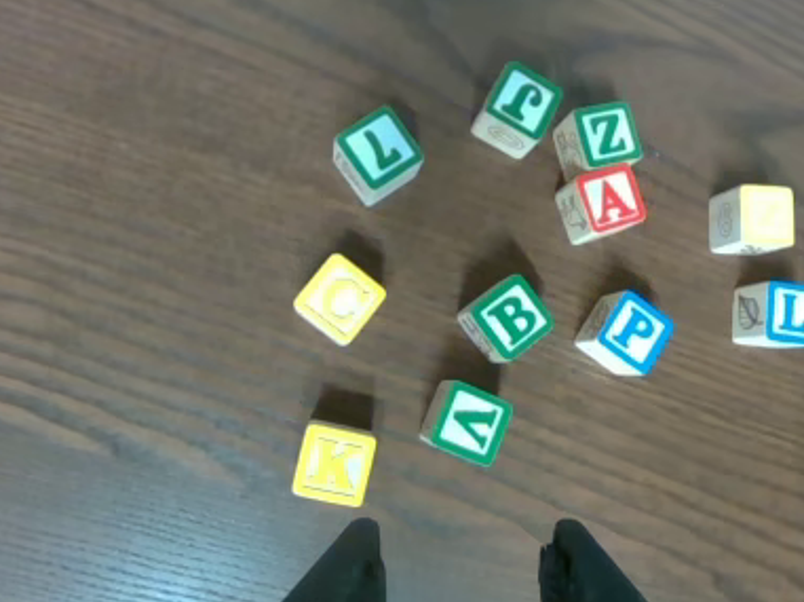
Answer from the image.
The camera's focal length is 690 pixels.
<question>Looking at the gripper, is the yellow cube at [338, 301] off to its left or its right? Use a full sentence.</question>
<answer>Horizontally, the yellow cube at [338, 301] is offset from the gripper to the left.</answer>
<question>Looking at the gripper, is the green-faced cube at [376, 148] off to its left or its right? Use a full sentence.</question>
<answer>Horizontally, the green-faced cube at [376, 148] is offset from the gripper to the left.</answer>
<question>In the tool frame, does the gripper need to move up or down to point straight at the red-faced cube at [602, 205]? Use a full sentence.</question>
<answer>To aim directly at the red-faced cube at [602, 205], the end effector must shift, in its own frame, down.</answer>
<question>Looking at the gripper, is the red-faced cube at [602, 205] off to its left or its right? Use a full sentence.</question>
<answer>Horizontally, the red-faced cube at [602, 205] is offset from the gripper to the right.</answer>
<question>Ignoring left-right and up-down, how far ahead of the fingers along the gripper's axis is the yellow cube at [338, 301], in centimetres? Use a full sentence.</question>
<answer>Measured along the approach axis, the fingertips are short of the yellow cube at [338, 301] by 19.8 centimetres.</answer>
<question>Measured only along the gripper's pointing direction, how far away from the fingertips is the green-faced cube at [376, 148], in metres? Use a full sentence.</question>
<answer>The forward distance from the fingertips along the gripper's pointing direction to the green-faced cube at [376, 148] is 0.236 metres.</answer>
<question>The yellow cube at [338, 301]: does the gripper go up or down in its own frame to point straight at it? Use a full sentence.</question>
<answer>In the tool frame, the vertical direction toward the yellow cube at [338, 301] is down.</answer>
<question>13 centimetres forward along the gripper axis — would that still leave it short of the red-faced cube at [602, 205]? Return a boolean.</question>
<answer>True</answer>
